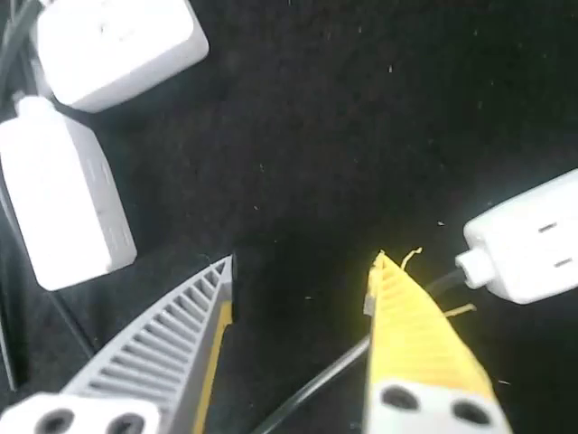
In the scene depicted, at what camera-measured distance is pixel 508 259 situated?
130 millimetres

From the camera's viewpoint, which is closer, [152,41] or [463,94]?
[152,41]

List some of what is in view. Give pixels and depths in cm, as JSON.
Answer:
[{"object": "white outlet socket", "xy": [533, 248], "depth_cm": 12.8}]

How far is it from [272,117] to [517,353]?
11.9cm

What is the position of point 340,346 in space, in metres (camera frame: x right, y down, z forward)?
(0.022, 0.047, 0.144)

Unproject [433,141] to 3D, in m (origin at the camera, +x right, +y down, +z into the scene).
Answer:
(0.055, -0.025, 0.147)

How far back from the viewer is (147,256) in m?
0.14

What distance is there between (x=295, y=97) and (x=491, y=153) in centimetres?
7.3

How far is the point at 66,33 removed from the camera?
0.407 feet

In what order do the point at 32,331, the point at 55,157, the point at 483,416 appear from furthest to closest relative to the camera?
1. the point at 32,331
2. the point at 55,157
3. the point at 483,416

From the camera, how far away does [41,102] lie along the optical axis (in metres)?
0.12

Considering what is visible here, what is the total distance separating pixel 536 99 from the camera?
0.15 meters

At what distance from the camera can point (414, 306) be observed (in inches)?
3.90

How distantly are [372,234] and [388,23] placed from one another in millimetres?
76

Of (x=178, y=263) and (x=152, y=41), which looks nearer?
(x=152, y=41)

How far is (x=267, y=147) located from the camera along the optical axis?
0.479 feet

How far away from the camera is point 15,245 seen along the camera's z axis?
14.4 cm

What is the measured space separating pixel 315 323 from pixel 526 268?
70 mm
